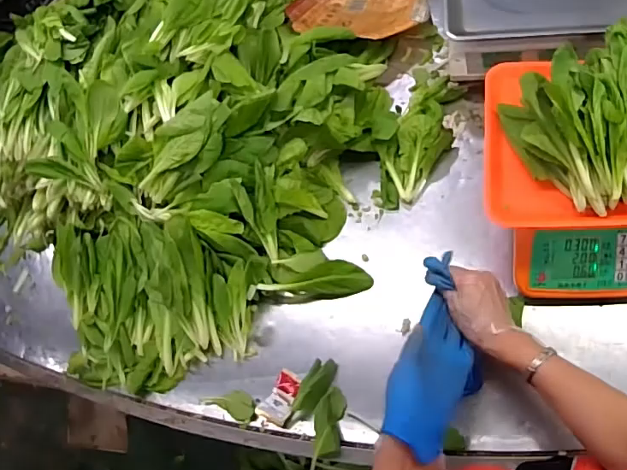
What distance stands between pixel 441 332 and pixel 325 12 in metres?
0.630

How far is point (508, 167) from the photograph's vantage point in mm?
565

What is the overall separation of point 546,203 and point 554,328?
0.171 meters

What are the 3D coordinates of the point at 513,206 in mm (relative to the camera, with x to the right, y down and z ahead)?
(216, -28, 545)

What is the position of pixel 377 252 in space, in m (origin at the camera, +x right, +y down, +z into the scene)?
(0.085, 0.024, 0.699)

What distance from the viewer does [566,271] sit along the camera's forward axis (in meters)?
0.560

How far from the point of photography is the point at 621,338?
540 millimetres

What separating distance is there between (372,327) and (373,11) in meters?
0.556

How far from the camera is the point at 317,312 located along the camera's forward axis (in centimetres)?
69.3

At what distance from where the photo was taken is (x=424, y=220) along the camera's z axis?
0.702 metres

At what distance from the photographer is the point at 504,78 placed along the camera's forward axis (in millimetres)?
603

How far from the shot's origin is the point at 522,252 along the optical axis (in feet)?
1.877

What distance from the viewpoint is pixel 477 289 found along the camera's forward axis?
21.38 inches

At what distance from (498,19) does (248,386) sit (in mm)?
618

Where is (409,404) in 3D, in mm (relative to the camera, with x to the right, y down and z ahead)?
(79, 152, 446)

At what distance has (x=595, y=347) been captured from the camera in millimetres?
549

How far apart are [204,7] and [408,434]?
2.274 ft
